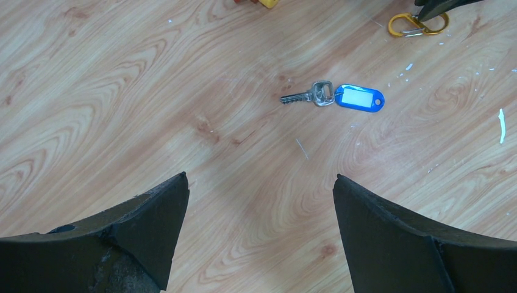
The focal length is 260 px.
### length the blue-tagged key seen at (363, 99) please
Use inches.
About 2.0 inches, I think.

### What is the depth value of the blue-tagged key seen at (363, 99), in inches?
10.1 inches from the camera.

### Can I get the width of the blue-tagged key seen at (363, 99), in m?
That'd be about 0.022 metres.

